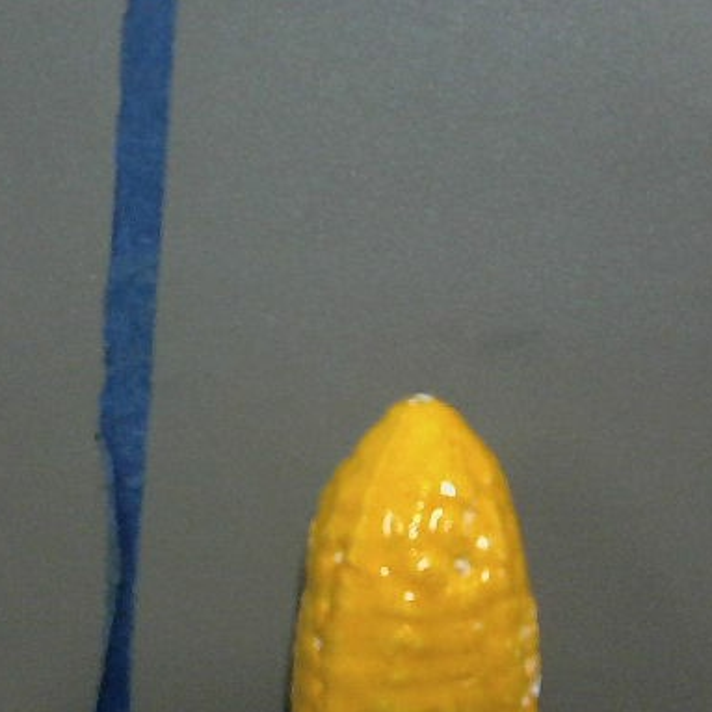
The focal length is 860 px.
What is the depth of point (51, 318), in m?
0.160
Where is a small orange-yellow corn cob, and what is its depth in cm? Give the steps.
Pixel: (415, 642)
Endpoints: (307, 582), (527, 582)
Size in pixels = 527 - 307 = 220 px
True size: about 3.2 cm
Depth = focal length * true size / size in pixels = 860 * 3.2 / 220 = 12.5 cm
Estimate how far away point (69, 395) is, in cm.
16.1
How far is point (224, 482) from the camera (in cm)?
16.0
